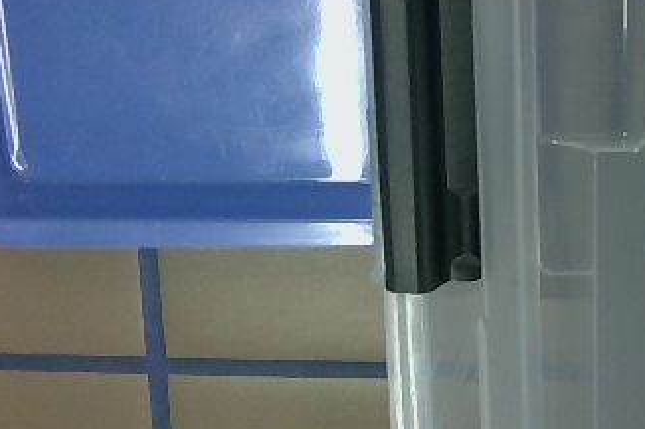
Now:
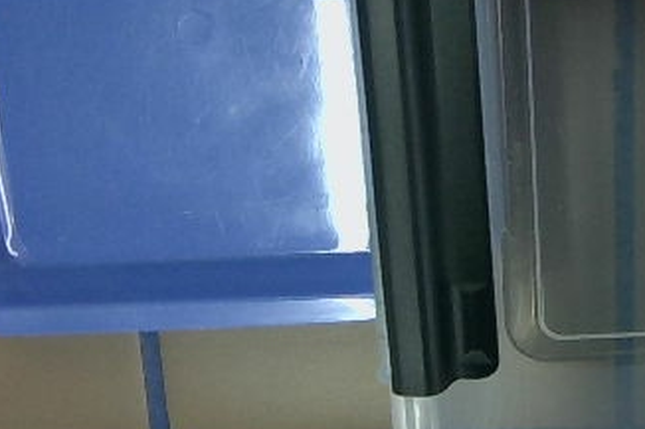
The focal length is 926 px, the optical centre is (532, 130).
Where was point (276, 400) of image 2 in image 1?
[270, 324]
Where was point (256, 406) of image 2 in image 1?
[250, 329]
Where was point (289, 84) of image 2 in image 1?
[294, 12]
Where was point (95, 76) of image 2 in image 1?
out of view
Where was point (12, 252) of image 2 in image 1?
[18, 166]
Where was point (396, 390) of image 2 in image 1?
[389, 287]
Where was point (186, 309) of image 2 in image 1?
[186, 228]
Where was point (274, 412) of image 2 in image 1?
[268, 336]
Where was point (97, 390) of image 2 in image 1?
[96, 308]
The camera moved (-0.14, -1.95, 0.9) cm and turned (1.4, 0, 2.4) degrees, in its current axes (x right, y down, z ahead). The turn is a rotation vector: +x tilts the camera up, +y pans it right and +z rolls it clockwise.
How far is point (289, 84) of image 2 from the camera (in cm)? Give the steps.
Match in image 1: (294, 12)
Lens distortion: small
Corrected for the turn = (294, 12) rotated by (-1.4, 0, -2.4) degrees = (290, 45)
Shift in y = 45 - 84 = -39 px
Pixels from centre = 45 - 130 = -85 px
Depth = (focal length * move down - pixels from centre * move ahead) / shift = (926 * (-1.95) - (-85) * 0.9) / (-39) = (-1805.7 - (-76.5)) / (-39) = -1729.2 / (-39) = 44.3 cm
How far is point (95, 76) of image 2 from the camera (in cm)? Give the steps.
Match in image 1: out of view, so can't triangulate
Depth: about 43.7 cm
